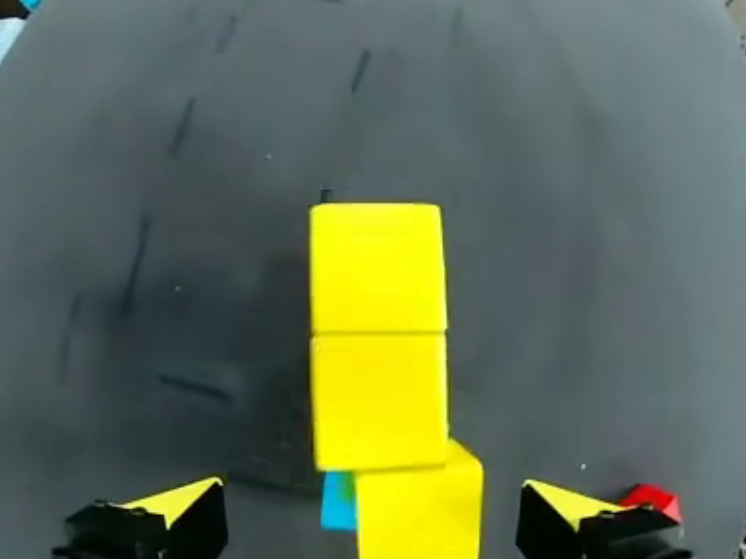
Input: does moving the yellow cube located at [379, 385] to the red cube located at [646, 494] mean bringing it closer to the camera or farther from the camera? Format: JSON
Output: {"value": "farther"}
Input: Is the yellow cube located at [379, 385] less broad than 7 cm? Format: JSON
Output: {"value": true}
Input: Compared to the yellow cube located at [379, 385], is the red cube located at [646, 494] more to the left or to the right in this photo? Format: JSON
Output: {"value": "right"}
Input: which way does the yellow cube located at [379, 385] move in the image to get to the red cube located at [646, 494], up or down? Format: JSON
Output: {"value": "down"}
